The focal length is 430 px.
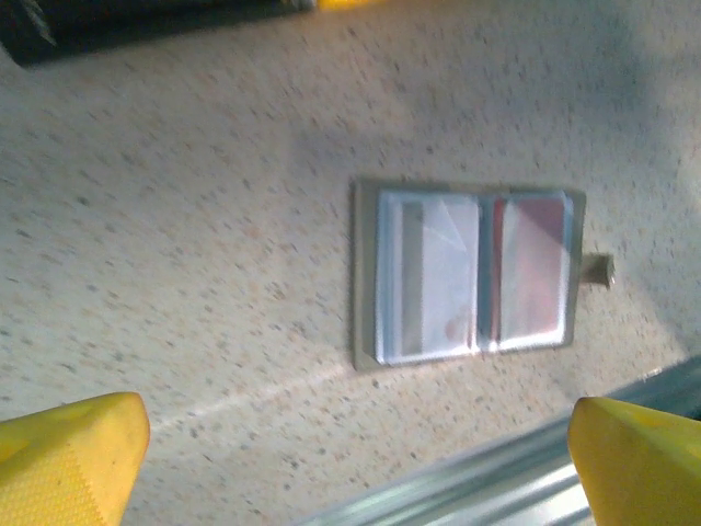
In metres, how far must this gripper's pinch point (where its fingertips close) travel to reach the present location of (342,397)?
0.153

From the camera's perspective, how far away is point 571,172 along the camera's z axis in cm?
27.6

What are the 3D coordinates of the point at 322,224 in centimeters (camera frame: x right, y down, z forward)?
(-1.5, -2.0, 22.7)

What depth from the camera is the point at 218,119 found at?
205 millimetres

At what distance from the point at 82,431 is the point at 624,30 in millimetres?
357

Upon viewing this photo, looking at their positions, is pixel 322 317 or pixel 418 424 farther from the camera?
pixel 418 424

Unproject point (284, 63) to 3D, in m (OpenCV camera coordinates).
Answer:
(-0.033, -0.100, 0.212)

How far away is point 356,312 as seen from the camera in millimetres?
233

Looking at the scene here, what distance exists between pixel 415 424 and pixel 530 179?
0.549 feet

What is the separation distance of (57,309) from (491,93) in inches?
10.04

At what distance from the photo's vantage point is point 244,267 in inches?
8.51

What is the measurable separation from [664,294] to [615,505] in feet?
0.985

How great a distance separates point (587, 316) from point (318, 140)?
0.716 ft

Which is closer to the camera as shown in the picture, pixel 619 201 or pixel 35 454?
pixel 35 454

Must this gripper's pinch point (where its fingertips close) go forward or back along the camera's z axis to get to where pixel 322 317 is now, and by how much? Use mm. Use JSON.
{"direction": "forward", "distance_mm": 139}

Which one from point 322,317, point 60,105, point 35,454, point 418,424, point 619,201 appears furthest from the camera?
point 619,201

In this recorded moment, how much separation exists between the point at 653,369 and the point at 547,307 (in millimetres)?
127

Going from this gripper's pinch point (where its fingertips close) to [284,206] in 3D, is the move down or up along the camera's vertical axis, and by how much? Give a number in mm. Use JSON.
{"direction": "up", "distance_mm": 63}

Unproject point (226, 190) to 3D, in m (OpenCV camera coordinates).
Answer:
(-0.061, -0.036, 0.210)

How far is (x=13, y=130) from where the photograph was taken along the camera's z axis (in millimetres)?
180

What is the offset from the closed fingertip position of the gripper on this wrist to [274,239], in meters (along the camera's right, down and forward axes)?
(-0.040, -0.046, 0.126)

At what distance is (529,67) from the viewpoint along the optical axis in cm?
25.8

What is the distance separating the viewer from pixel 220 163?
8.18 inches

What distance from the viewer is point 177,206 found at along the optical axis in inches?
8.01

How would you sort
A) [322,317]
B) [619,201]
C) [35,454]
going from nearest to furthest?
[35,454], [322,317], [619,201]

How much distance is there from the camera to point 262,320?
222 mm
